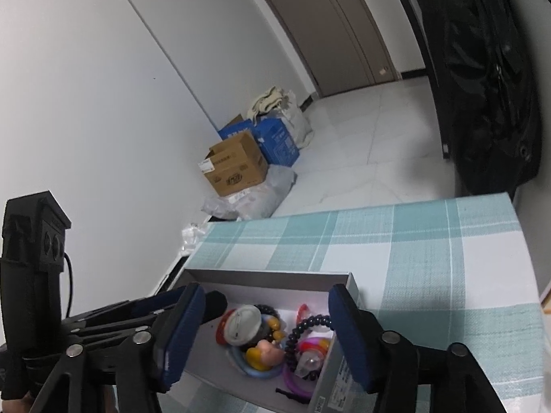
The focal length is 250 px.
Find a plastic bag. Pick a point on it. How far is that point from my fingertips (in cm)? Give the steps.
Where the fingertips would meet: at (269, 291), depth ≈ 12.9 cm
Plastic bag: at (257, 202), depth ≈ 108.5 cm
Forward = object depth − fingertip depth = 108.5 − 12.9 = 95.6 cm
Right of the fingertips ≈ -4.8 cm
Down from the fingertips ≈ -12.7 cm
Total distance = √(forward² + right² + down²) = √(95.6² + (-4.8)² + (-12.7)²) = 96.6 cm
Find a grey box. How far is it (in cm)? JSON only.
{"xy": [286, 291], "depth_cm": 20.1}
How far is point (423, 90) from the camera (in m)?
1.394
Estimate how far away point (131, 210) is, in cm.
94.6
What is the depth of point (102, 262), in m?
0.832
